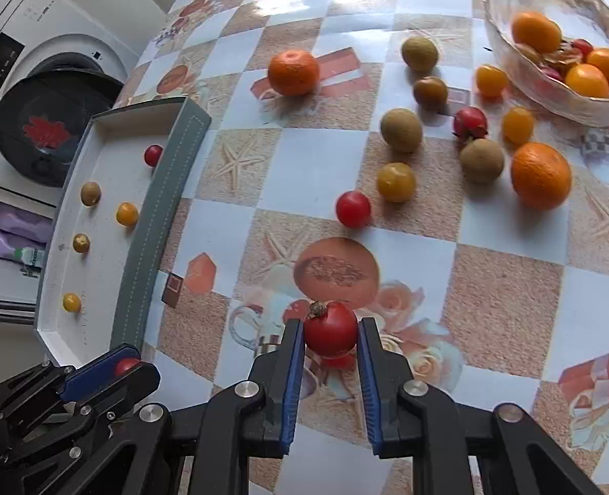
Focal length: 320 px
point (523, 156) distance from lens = 12.6 cm.
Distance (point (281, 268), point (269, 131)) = 10.7 cm.
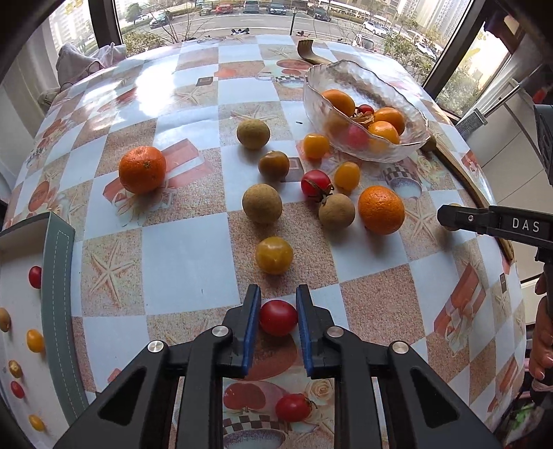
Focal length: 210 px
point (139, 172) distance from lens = 12.1 cm.
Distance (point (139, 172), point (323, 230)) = 13.9 cm.
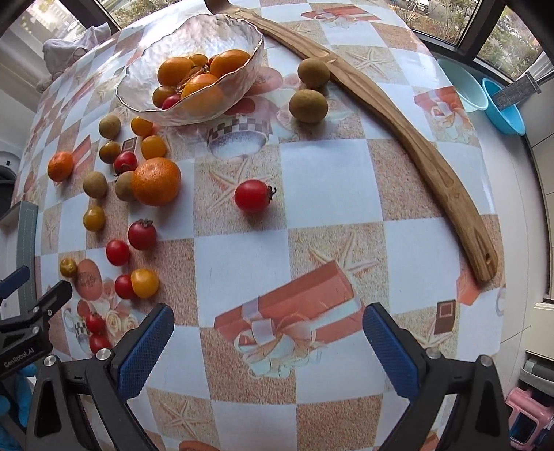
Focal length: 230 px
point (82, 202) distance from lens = 17.5 cm.
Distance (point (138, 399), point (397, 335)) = 22.4 cm.
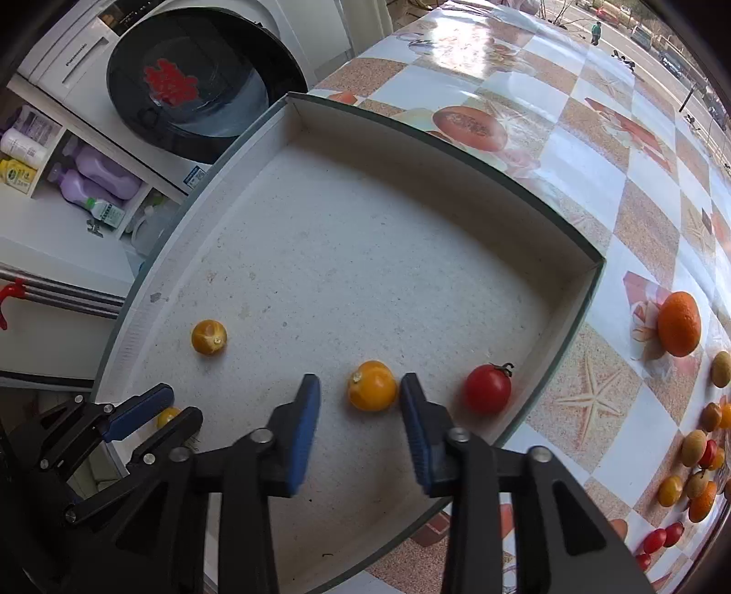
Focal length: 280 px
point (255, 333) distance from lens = 15.0 cm.
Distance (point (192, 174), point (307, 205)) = 77.5 cm.
